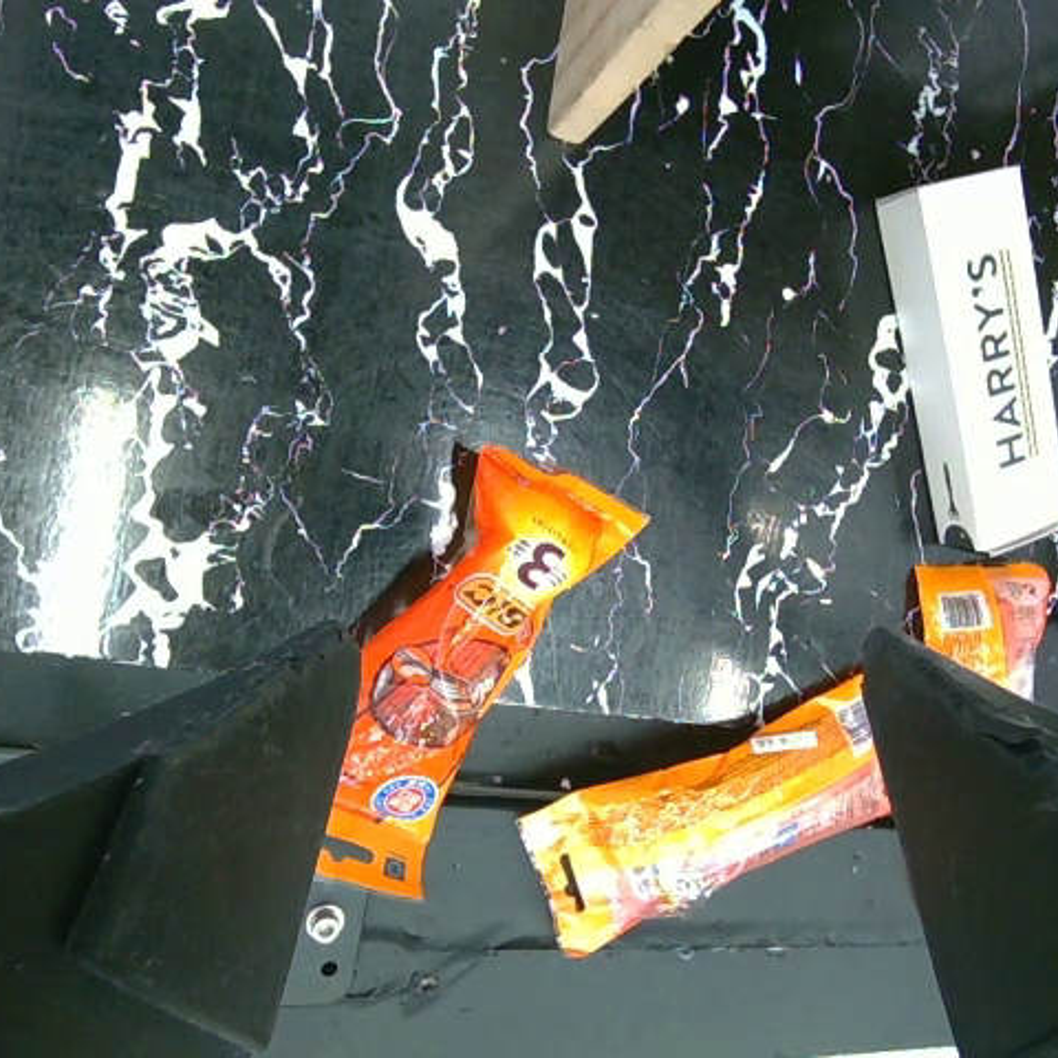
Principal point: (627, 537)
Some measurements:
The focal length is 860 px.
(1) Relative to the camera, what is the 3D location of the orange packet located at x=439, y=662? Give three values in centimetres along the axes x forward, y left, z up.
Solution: (30.5, 6.7, -4.4)
